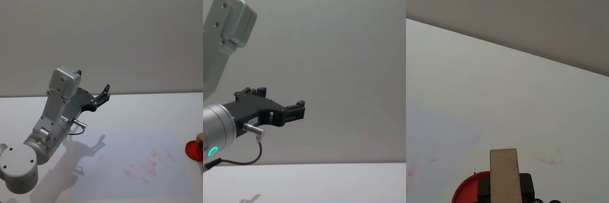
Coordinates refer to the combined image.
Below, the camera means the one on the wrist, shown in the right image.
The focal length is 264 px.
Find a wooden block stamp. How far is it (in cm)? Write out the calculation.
Pixel: (505, 188)
Edge pixels: (489, 192), (521, 191)
Size in pixels = √((521 − 489)² + (192 − 191)²) = 32 px
Actual size ≈ 1.8 cm
Depth = focal length × actual size / size in pixels = 264 × 1.8 / 32 = 14.8 cm
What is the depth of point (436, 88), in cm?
31.7
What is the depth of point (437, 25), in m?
0.434
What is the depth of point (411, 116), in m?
0.280
